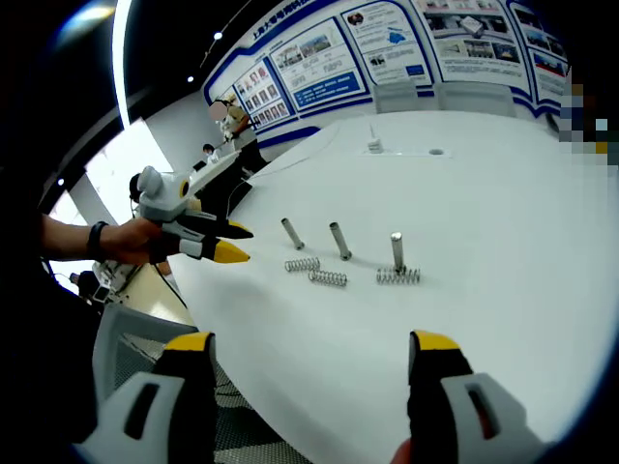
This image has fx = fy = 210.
**Tell me which of pixel (228, 133) and pixel (207, 277) sits nearer to the lens.**
pixel (207, 277)

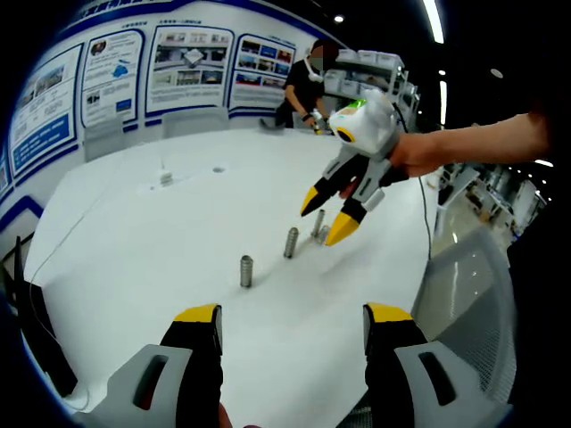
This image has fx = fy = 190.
**Tell me which of pixel (183, 298) and pixel (168, 106) sits nearer to the lens.**
pixel (183, 298)

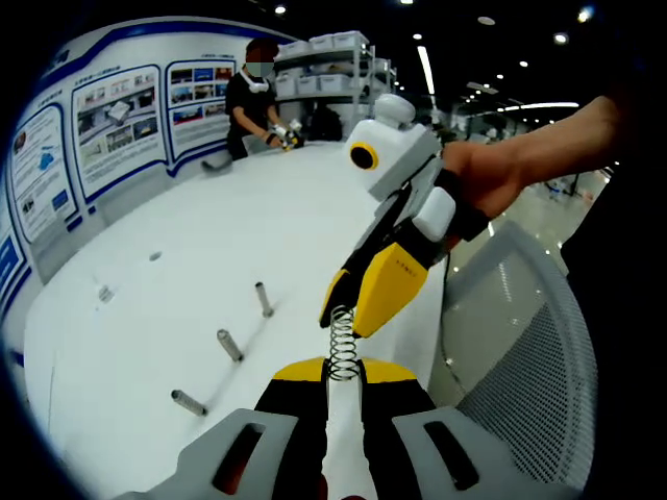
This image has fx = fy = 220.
**Tell me which of pixel (264, 226) and pixel (420, 368) sits nearer to the lens.**
pixel (420, 368)

